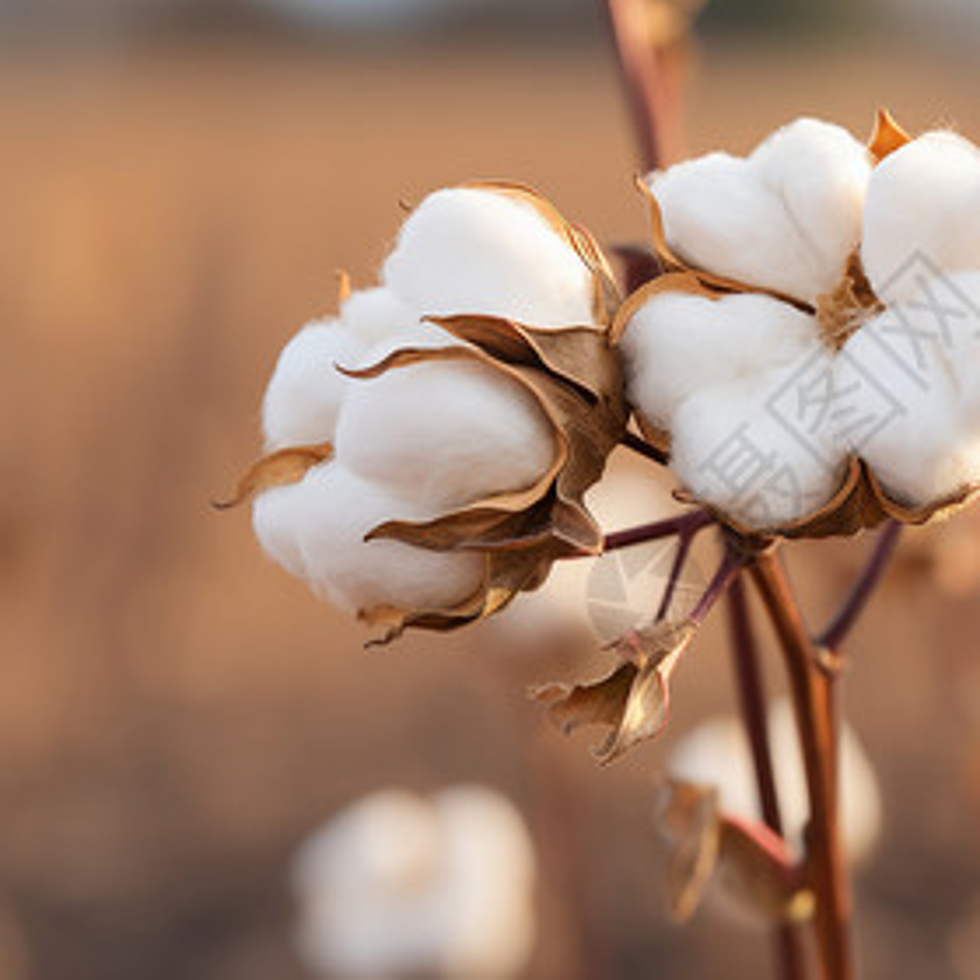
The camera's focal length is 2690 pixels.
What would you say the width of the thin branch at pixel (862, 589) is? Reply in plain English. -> Roughly 0.3 centimeters.
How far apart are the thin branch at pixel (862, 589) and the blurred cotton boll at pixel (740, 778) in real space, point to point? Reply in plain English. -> Estimated: 31.6 centimeters.
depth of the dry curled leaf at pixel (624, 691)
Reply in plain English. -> Maybe 34.9 centimeters.
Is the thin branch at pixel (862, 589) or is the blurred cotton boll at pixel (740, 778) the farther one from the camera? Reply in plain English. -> It would be the blurred cotton boll.
